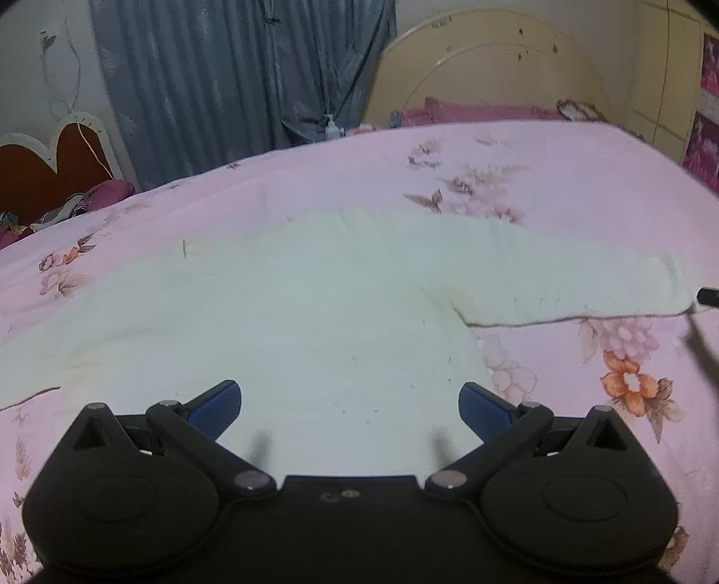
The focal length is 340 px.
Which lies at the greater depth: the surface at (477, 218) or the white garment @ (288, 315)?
The surface at (477, 218) is further.
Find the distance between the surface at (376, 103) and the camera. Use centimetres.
Maybe 138.3 centimetres.
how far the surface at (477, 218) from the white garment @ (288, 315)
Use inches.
About 9.2 inches, straight-line.
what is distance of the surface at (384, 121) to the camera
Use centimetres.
145.8 centimetres or so.
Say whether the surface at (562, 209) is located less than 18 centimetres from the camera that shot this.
No.
